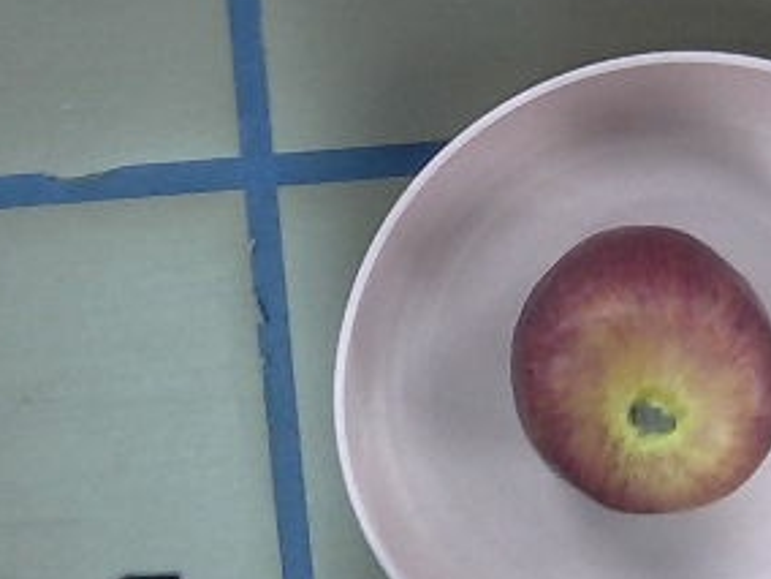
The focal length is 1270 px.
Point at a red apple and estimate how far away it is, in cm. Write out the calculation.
Pixel: (647, 352)
Endpoints: (548, 271), (751, 475)
Span in the image = √((751 − 548)² + (475 − 271)²) = 288 px
Real span ≈ 7.5 cm
Distance = focal length × real span ÷ span in the image = 1270 × 7.5 ÷ 288 = 33.1 cm
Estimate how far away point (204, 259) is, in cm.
38.6
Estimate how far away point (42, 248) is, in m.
0.39
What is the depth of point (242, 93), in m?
0.38
